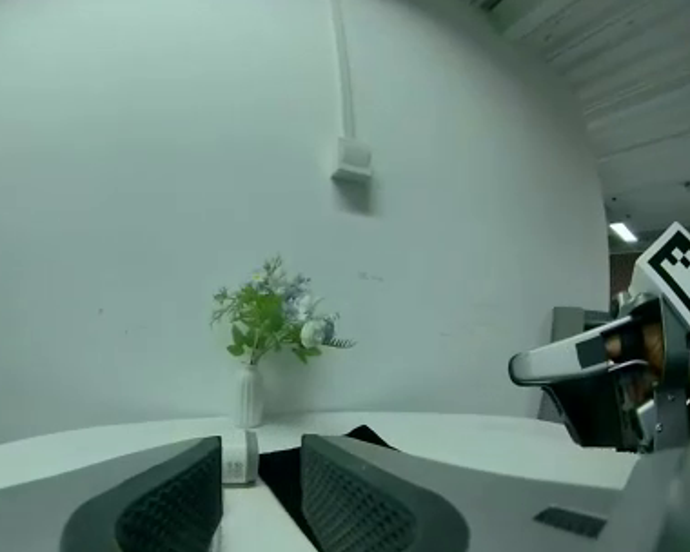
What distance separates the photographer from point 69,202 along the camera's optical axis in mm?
372

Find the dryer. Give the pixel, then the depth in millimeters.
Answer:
(240,456), 284 millimeters

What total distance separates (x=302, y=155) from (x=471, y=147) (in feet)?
2.122

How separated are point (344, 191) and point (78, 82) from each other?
27.81 inches

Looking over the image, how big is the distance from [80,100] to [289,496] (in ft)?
2.886

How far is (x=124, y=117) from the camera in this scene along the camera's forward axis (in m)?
0.439

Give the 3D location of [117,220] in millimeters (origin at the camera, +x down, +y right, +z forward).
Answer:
(-125, -439, 420)

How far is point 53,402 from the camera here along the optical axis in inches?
12.17

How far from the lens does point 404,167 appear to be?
774mm

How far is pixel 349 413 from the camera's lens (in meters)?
0.596

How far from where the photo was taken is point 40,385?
30.0 cm

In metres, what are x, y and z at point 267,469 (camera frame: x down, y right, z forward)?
(0.278, -0.097, 0.326)

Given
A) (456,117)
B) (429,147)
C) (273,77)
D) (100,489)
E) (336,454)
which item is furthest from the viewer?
(456,117)

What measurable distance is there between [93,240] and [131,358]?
0.836 ft

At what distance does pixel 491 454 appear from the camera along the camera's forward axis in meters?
0.450

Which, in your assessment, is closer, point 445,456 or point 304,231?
point 445,456

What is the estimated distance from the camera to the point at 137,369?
0.409m
